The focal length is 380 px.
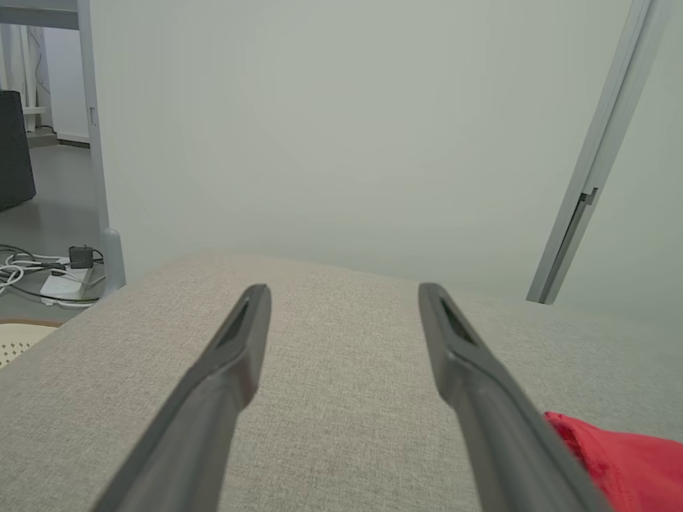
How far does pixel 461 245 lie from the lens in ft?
2.538

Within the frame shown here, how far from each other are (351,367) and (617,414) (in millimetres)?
228

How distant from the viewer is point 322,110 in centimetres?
70.5

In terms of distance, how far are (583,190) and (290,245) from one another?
0.602m

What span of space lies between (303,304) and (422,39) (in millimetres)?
517

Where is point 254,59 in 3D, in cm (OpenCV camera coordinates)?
(-16.1, -36.2, 68.0)

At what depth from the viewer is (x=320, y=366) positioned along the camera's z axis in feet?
1.079

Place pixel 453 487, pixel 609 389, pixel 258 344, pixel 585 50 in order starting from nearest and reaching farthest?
pixel 258 344
pixel 453 487
pixel 609 389
pixel 585 50

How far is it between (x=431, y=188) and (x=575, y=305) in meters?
0.408

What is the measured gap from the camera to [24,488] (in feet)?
0.691

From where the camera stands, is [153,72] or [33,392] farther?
[153,72]

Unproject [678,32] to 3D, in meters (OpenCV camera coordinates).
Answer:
(0.572, -0.381, 0.586)

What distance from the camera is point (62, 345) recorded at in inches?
13.19

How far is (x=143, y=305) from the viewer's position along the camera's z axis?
40.3cm

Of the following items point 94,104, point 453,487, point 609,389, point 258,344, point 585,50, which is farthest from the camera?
point 94,104

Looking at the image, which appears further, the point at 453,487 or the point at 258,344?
the point at 453,487

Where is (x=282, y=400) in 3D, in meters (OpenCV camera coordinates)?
(-0.045, 0.109, 0.289)

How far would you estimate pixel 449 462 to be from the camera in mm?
253

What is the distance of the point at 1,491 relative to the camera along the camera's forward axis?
208 mm

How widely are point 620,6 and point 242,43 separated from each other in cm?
65.4

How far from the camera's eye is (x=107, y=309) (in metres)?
0.395

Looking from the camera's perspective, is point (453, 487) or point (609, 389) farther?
point (609, 389)

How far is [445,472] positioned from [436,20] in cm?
67.2
